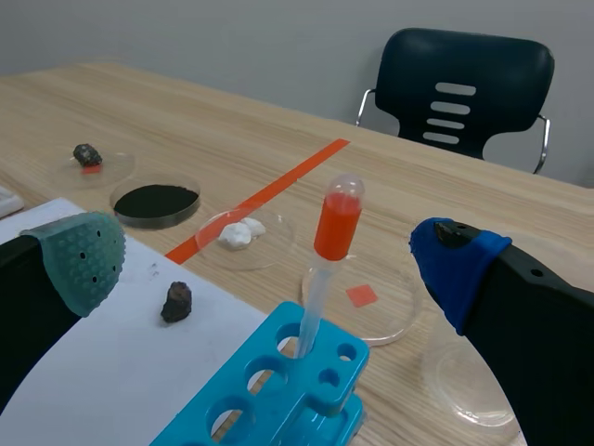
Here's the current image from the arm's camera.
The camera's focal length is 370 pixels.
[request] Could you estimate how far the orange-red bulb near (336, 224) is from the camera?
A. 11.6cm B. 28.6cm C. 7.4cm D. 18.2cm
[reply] A.
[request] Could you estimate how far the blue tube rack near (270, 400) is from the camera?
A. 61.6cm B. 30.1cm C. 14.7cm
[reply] C.
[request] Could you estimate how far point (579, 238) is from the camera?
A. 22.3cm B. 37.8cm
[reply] B.
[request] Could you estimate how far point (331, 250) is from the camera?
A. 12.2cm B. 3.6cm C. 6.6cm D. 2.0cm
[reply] A.
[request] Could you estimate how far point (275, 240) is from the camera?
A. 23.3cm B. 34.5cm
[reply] B.
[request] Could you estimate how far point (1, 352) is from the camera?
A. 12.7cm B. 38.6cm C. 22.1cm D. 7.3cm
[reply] D.
